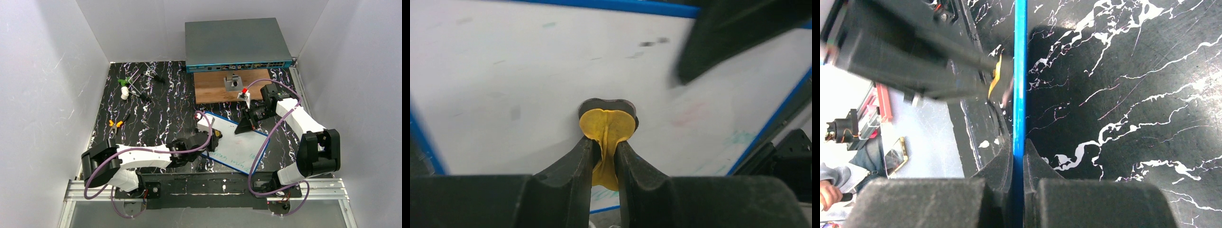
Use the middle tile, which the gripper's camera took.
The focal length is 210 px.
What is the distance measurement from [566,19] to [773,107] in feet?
0.671

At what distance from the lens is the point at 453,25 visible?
0.306 feet

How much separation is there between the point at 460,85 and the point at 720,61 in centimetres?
15.3

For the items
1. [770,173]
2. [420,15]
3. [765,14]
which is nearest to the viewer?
[420,15]

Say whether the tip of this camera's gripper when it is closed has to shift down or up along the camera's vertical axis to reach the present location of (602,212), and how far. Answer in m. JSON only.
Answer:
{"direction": "down", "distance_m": 0.088}

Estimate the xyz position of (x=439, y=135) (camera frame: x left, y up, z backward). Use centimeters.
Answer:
(10.0, -1.2, -12.1)

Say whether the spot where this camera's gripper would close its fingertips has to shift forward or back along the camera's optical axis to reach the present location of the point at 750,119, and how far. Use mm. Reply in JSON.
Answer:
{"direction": "forward", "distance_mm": 45}

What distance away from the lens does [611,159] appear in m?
0.129

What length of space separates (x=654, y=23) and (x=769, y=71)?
0.117m

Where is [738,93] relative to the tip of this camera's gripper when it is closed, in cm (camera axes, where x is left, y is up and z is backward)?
(-11.1, 3.6, -1.8)

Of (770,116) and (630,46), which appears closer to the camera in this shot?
(630,46)

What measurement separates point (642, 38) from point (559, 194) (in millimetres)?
100

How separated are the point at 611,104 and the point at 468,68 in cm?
8.0

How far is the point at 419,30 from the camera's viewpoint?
0.092 m

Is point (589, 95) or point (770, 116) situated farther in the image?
point (770, 116)

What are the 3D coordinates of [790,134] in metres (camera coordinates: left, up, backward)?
(-0.312, -0.032, -0.343)

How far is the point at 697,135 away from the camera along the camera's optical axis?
186 millimetres

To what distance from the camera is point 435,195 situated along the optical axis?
1.24 inches

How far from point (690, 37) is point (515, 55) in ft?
0.327

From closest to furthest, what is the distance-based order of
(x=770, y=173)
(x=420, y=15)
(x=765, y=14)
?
(x=420, y=15) → (x=765, y=14) → (x=770, y=173)

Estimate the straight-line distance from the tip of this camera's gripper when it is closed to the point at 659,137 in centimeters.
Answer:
5.3

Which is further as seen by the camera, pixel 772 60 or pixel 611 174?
pixel 772 60

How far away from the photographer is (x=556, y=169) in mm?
85

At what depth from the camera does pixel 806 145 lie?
34.0cm

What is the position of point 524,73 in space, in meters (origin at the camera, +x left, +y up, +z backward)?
(0.046, 0.023, -0.114)

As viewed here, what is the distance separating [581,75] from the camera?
122mm

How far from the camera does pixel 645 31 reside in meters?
0.115
